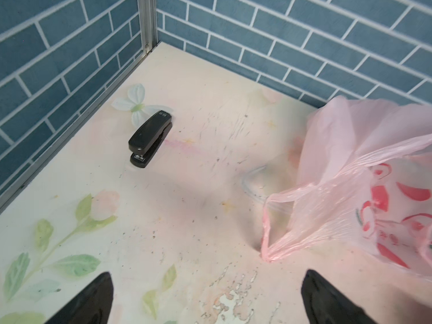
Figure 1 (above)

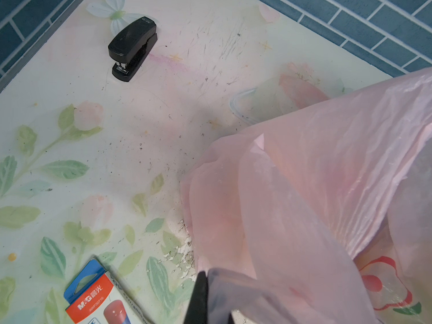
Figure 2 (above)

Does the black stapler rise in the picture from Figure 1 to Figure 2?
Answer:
yes
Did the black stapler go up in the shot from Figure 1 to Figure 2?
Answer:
yes
